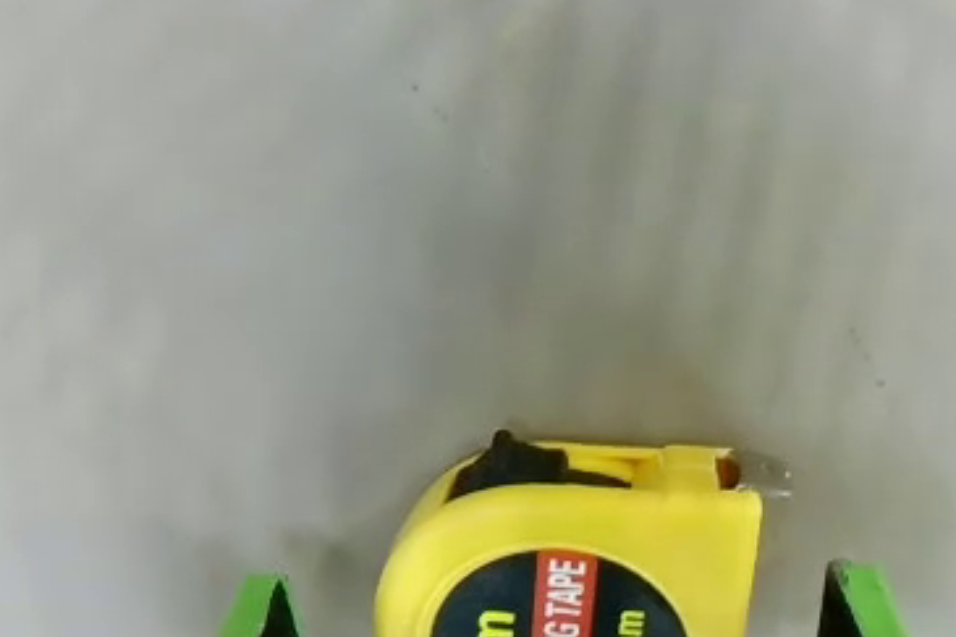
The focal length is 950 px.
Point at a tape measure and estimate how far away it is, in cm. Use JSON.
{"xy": [569, 617], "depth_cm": 13.4}
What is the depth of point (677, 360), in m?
0.146
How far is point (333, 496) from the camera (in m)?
0.153
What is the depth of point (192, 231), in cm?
14.2
